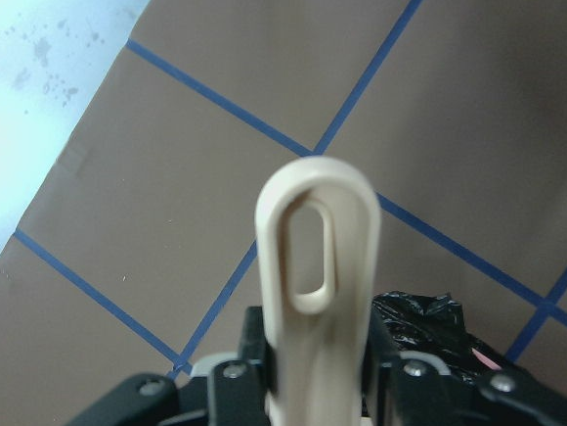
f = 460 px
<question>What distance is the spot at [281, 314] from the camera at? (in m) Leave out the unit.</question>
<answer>0.130</answer>
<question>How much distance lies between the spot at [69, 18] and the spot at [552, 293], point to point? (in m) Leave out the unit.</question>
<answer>1.523</answer>
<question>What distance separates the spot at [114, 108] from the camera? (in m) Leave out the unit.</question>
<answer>0.484</answer>
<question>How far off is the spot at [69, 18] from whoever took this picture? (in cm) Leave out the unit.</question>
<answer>141.9</answer>
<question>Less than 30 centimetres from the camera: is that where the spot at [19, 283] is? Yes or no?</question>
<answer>No</answer>
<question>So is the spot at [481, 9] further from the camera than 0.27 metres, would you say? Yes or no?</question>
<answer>Yes</answer>
